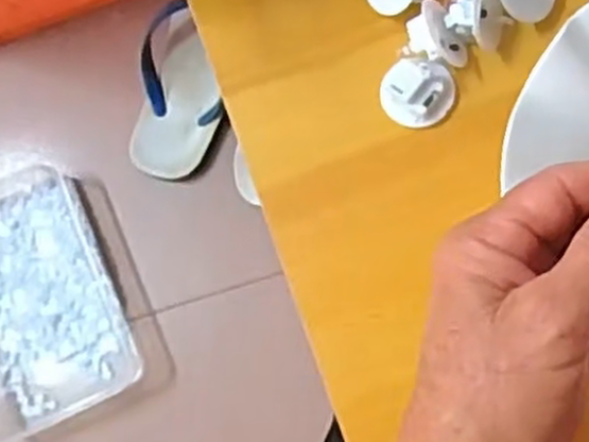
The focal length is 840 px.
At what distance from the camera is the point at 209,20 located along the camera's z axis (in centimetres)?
39.9

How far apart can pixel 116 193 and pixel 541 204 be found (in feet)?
2.258

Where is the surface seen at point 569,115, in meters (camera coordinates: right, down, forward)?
(0.119, -0.045, 0.348)

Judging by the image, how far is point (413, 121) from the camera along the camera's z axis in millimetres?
370

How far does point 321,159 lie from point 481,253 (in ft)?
0.389

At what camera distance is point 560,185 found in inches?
11.20

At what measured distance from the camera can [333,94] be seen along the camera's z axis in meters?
0.383

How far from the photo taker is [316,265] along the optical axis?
0.373 metres

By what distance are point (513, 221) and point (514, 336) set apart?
1.70 inches

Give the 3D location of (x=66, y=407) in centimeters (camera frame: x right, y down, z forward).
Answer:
(-20.3, 17.3, 90.4)

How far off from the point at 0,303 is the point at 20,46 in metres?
0.266

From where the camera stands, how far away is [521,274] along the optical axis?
27.7 cm

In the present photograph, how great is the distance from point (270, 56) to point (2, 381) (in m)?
0.626

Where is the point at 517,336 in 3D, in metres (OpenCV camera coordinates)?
(0.070, 0.037, 0.259)

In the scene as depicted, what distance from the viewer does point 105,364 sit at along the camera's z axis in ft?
2.966

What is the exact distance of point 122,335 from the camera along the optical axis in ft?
2.983

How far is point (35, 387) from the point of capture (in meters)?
0.913
